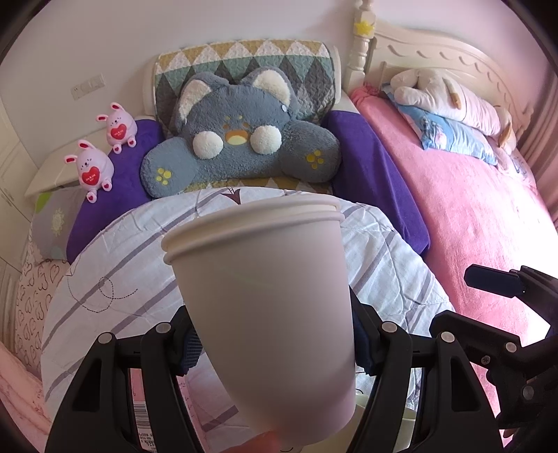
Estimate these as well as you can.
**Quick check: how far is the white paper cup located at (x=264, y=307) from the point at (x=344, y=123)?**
70.4 centimetres

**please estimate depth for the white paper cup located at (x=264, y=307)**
5.1 centimetres

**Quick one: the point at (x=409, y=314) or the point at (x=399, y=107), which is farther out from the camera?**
the point at (x=399, y=107)

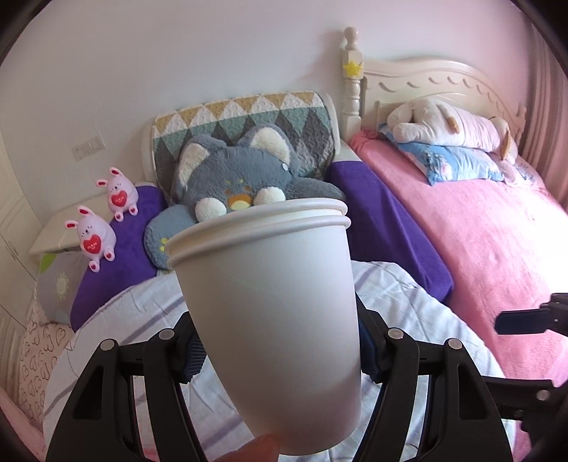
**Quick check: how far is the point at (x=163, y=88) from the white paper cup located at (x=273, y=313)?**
103.0 centimetres

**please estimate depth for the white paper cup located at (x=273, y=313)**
5.2 centimetres

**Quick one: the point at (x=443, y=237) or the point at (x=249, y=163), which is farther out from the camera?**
the point at (x=249, y=163)

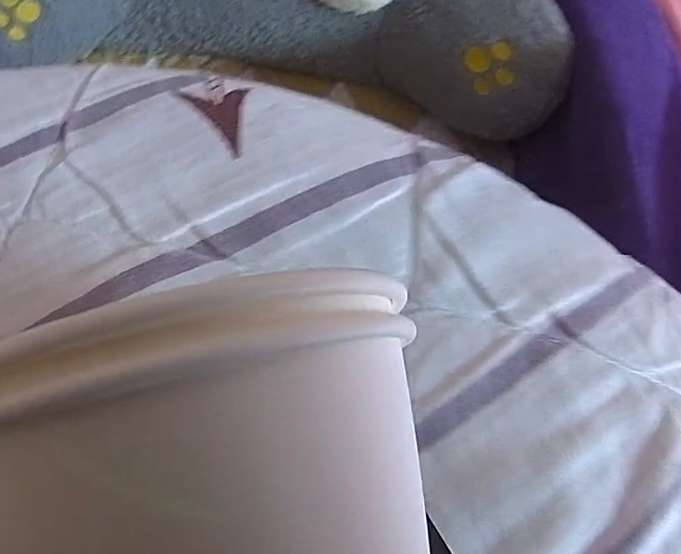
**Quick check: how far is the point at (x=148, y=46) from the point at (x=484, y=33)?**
35.0 centimetres

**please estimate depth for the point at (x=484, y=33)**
51.4 centimetres

